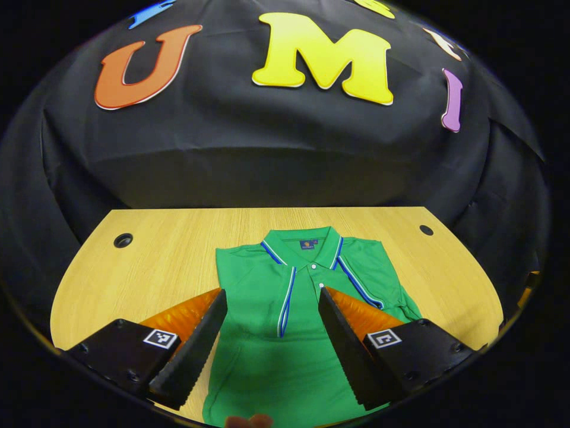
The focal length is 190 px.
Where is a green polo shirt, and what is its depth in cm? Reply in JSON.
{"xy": [274, 305], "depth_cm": 26.0}
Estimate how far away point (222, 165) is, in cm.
40.7
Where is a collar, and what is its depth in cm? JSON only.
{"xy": [287, 256], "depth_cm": 34.9}
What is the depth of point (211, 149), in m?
0.378
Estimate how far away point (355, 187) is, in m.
0.489
